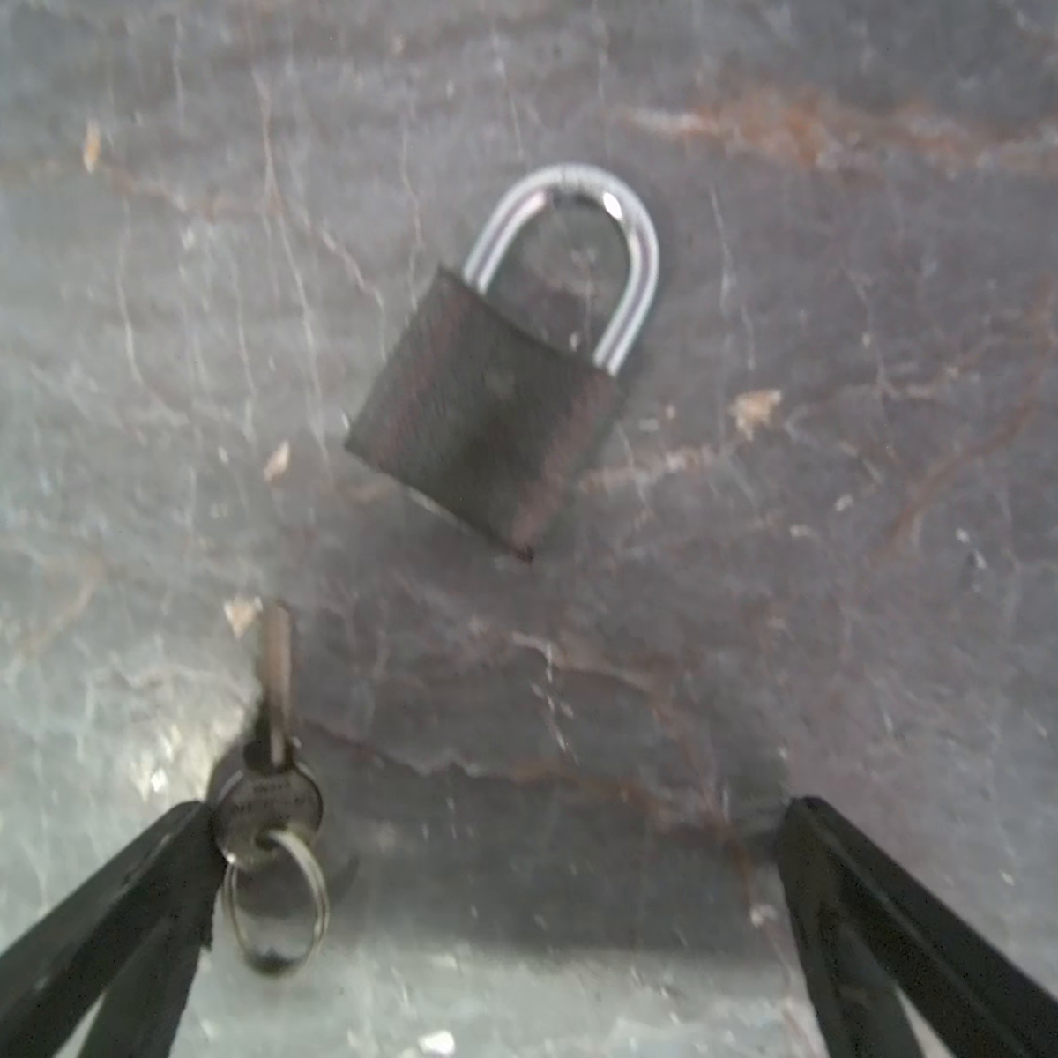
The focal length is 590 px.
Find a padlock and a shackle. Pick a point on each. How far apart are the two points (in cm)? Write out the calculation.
Padlock: pixel (484, 416), depth ≈ 8.1 cm
Shackle: pixel (572, 182), depth ≈ 8.4 cm
Offset in the image plane ≈ 3.4 cm
Depth offset = 8.4 - 8.1 = 0.3 cm
Distance = √(offset in the image plane² + depth offset²) = √(3.4² + 0.3²) = 3.4 cm
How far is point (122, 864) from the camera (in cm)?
7.8
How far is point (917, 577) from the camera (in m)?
0.096
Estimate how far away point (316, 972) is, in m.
0.101
